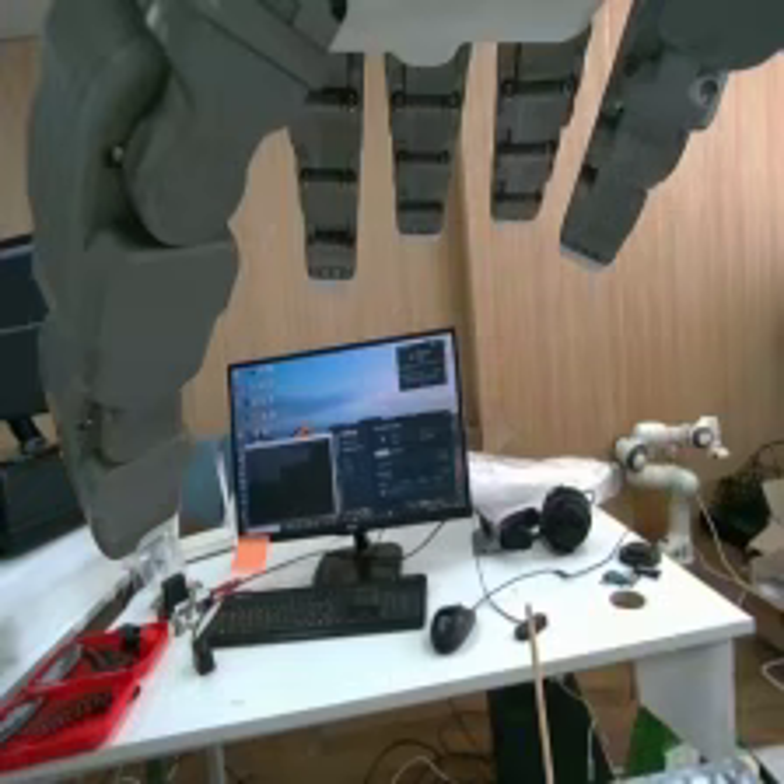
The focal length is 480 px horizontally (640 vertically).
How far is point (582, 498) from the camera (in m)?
1.05
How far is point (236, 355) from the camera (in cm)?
285.1
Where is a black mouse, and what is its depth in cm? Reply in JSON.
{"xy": [453, 624], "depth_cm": 80.7}
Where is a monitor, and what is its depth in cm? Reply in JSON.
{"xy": [362, 439], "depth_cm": 109.8}
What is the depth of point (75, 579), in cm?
112.7
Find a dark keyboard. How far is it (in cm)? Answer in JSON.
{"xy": [397, 607], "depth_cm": 91.6}
